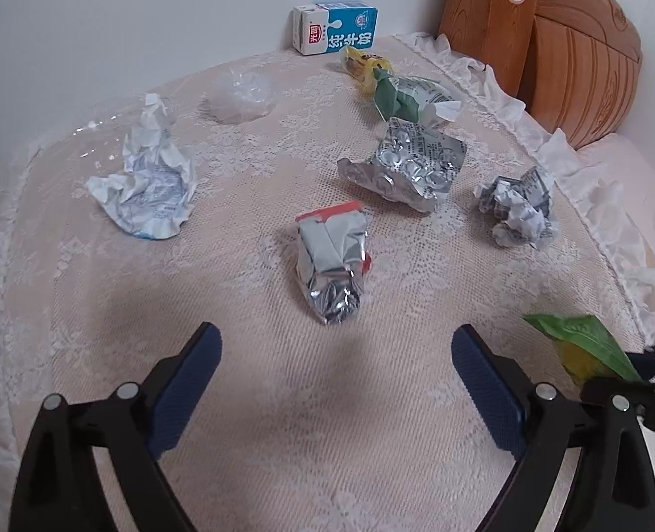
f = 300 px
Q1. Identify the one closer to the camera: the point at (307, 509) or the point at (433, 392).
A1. the point at (307, 509)

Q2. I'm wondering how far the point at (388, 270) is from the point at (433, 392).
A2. I'd say 82 mm.

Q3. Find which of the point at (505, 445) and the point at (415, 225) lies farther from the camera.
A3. The point at (415, 225) is further.

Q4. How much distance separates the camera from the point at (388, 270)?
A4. Depth: 193 mm.

